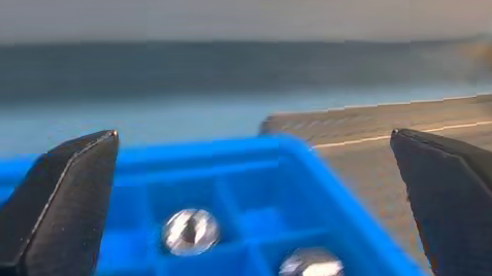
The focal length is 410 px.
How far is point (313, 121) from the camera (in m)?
0.385
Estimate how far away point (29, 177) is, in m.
0.073
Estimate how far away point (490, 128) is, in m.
0.484
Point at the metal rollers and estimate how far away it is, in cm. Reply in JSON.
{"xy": [190, 230], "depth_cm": 24.3}
